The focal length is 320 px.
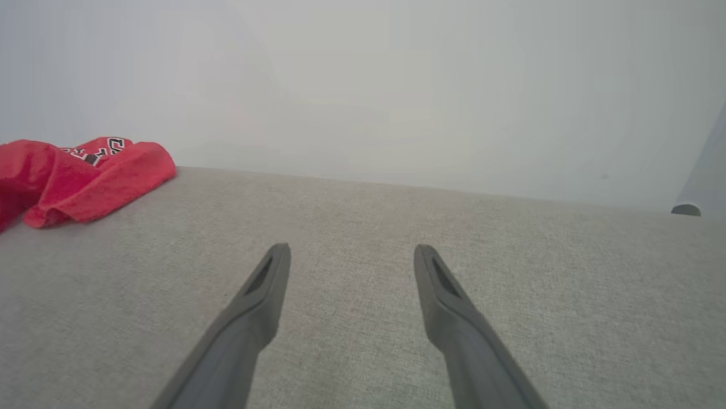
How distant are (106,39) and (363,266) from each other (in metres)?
0.721

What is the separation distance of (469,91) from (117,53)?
0.671m

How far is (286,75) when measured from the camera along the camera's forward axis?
514 mm

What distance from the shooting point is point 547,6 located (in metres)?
0.374

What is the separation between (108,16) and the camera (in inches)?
21.63

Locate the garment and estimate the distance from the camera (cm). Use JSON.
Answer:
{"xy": [48, 182], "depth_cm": 31.5}

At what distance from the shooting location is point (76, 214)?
0.971 feet

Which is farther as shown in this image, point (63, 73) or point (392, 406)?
point (63, 73)

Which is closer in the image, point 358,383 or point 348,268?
point 358,383

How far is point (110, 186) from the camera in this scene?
1.070 ft

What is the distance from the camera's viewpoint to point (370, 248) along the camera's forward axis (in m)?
0.244

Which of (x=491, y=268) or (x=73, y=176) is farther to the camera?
(x=73, y=176)

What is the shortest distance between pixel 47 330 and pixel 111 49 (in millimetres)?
629

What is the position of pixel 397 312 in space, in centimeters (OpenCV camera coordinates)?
(2.0, 6.4, 19.0)

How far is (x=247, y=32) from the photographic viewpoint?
0.495m

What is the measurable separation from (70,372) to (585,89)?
22.35 inches

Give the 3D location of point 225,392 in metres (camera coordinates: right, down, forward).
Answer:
(-0.028, 0.039, 0.064)

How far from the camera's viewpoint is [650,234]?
25.7 cm
